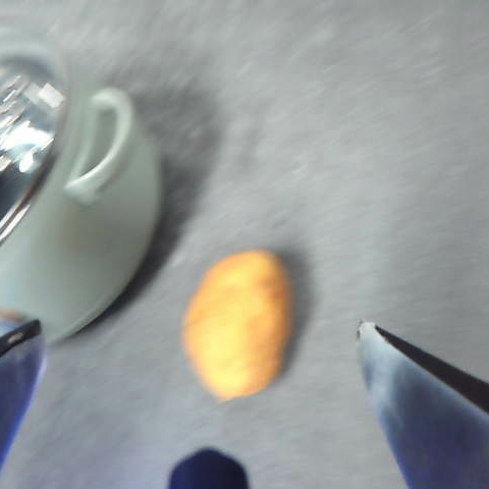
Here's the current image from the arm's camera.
What's the grasp width for the potato? Answer: 2.7 in.
